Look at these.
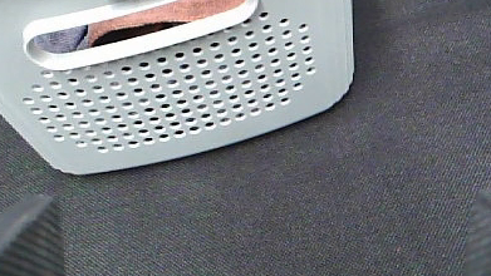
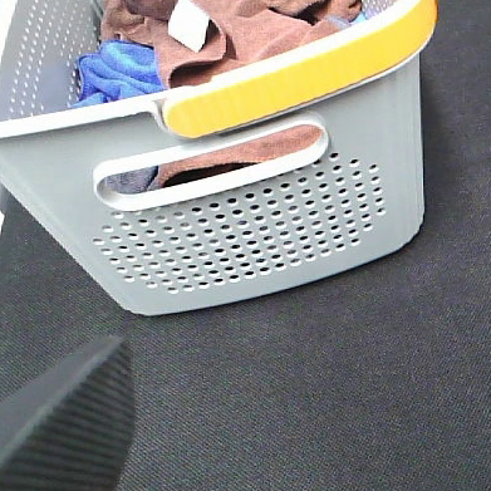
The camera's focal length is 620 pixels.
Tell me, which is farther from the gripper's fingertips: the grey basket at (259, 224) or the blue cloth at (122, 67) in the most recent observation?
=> the blue cloth
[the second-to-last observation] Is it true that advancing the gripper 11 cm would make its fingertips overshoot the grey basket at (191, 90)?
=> no
